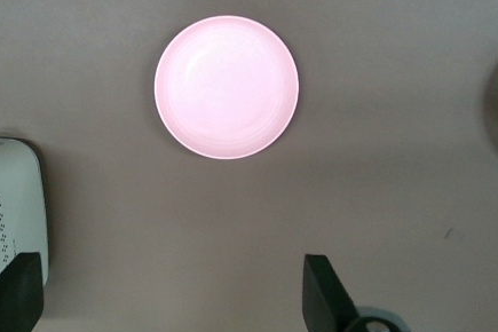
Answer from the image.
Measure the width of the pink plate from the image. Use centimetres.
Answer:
20.3
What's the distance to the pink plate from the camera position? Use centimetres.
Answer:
63.5
